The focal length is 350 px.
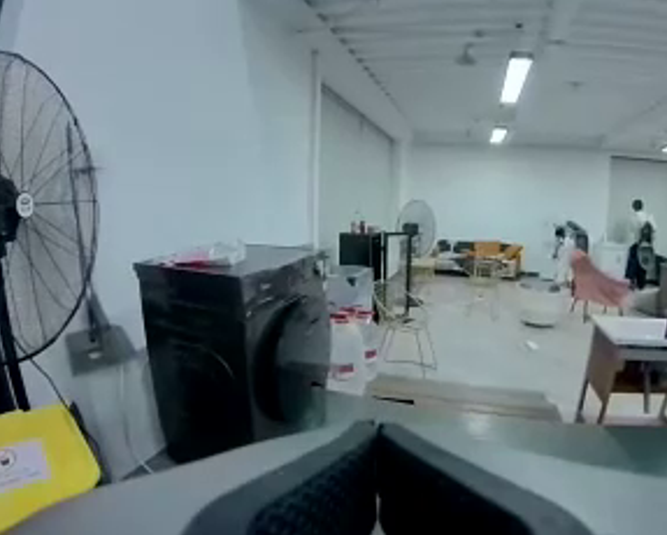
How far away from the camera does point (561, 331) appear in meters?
3.614

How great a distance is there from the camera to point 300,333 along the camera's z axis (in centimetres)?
134.2

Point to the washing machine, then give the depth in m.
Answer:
(233, 345), 1.093 m

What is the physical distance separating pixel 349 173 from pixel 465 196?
314.1 cm

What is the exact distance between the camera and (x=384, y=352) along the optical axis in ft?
10.748

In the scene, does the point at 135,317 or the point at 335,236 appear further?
the point at 335,236

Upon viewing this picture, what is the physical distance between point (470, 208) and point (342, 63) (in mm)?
4173

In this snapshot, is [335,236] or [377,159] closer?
[335,236]

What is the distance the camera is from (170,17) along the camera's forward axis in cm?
145.4

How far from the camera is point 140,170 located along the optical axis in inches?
58.58

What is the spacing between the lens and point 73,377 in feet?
3.762

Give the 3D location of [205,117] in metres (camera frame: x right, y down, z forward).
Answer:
(-0.722, -0.822, 1.821)

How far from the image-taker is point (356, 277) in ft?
8.886

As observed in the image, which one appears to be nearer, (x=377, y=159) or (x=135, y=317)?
(x=135, y=317)

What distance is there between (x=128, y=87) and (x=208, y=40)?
2.103 feet

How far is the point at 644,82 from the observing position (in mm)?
2819

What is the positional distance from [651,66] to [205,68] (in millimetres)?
4111

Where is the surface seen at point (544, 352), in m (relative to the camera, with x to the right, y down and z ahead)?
(2.091, 0.877, 3.092)
